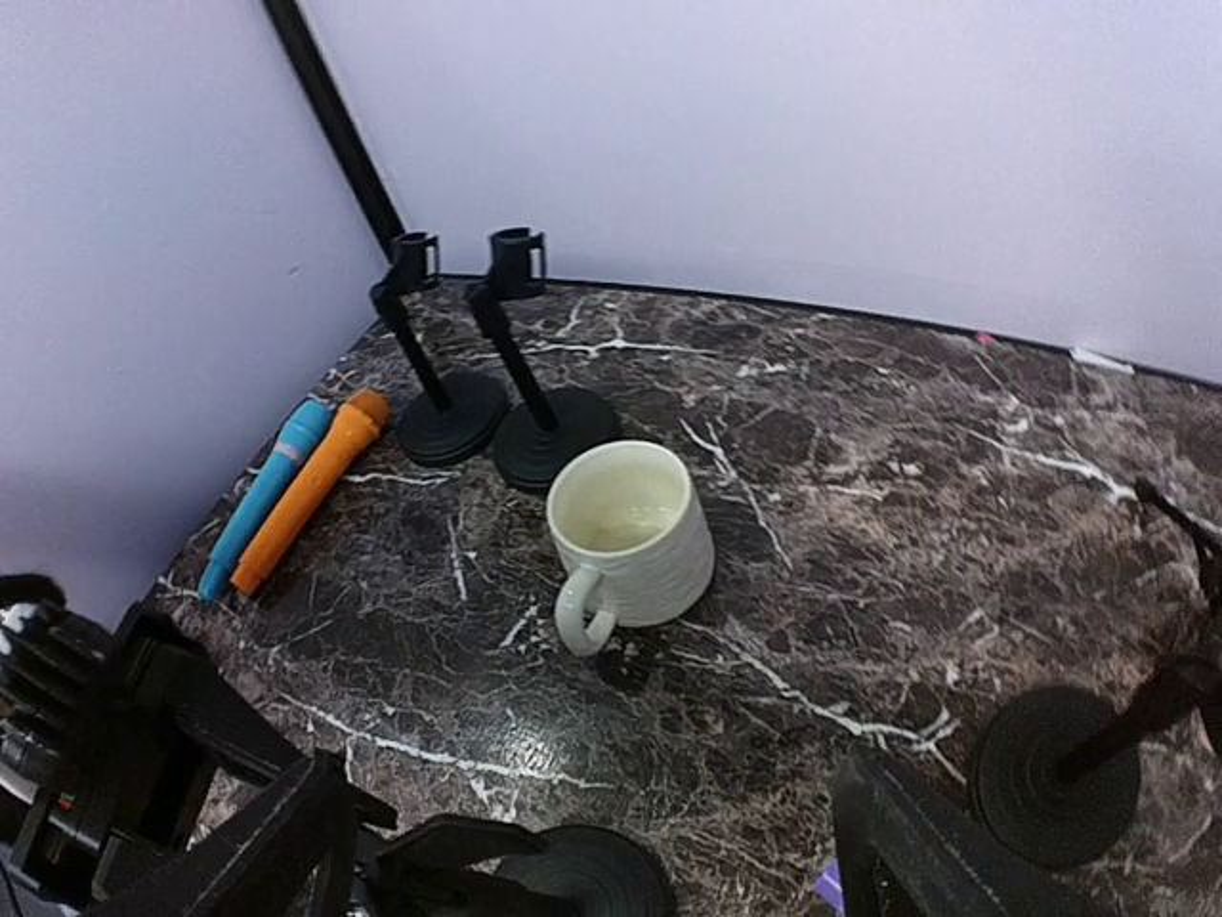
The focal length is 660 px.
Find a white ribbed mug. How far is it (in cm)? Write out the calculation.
Pixel: (625, 516)
Edge pixels: (590, 449), (648, 625)
Size in pixels = √((648 − 590)² + (625 − 449)²) = 185 px
True size ≈ 12.1 cm
Depth = focal length × true size / size in pixels = 660 × 12.1 / 185 = 43.2 cm
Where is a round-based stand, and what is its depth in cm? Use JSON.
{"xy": [592, 868], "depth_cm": 32.0}
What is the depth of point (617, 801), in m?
0.35
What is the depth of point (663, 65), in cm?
50.6
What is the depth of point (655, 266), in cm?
69.2
